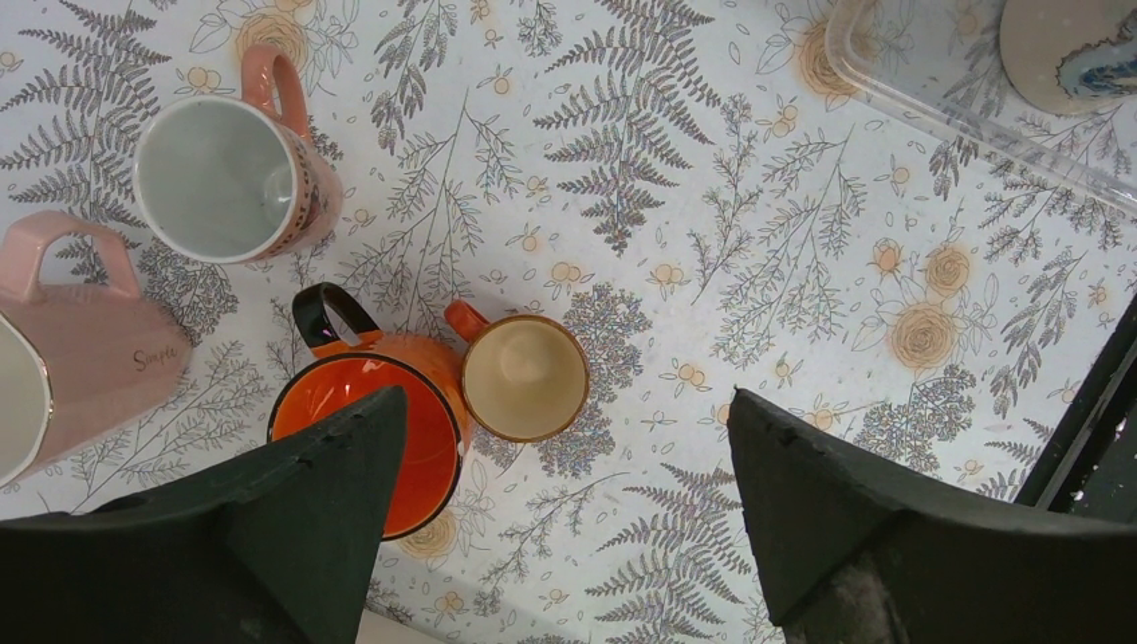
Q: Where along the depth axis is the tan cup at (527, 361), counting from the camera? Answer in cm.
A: 29 cm
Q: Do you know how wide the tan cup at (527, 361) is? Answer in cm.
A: 6 cm
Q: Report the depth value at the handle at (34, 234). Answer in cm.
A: 23 cm
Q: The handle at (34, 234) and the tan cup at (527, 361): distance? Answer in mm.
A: 209 mm
